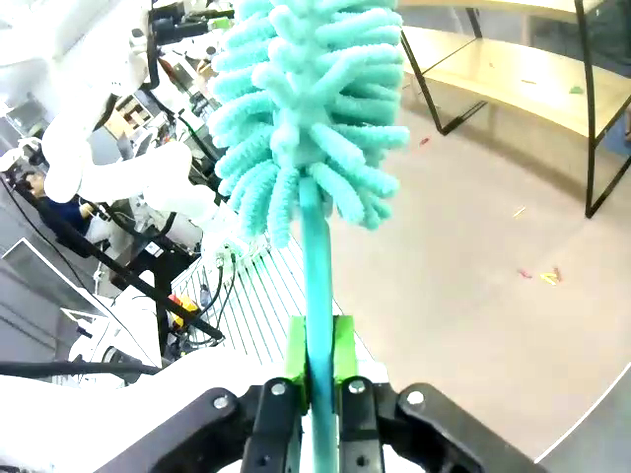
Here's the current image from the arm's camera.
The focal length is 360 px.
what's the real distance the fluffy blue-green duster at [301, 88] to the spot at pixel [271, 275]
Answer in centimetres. Around 93.1 cm, point to point.
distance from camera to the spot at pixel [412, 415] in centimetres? Roughly 8.6 cm from the viewpoint.
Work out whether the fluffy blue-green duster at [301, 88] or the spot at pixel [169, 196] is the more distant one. Probably the spot at pixel [169, 196].
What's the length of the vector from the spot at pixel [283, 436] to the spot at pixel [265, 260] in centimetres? That's roughly 100.1 cm.
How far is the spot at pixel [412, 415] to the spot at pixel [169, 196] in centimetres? About 92.7 cm.
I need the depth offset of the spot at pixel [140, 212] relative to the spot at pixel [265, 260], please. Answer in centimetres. The spot at pixel [140, 212] is 170.9 cm farther back.
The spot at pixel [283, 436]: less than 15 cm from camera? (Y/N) Y
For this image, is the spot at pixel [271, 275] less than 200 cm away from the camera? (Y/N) Y
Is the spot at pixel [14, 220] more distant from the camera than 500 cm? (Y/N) N
